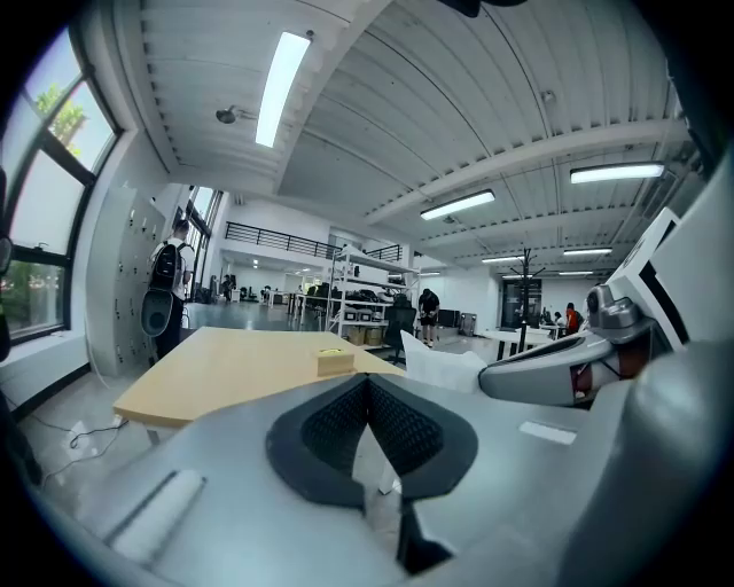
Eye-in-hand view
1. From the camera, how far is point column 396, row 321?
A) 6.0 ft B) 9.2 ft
B
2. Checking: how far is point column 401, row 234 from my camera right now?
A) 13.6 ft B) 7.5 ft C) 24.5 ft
A
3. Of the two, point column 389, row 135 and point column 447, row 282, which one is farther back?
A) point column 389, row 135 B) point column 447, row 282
B
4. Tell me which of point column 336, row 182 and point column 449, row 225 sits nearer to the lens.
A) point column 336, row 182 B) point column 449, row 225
A
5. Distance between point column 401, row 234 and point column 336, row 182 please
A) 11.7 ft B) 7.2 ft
B
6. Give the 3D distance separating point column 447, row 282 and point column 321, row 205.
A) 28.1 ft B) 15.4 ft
B
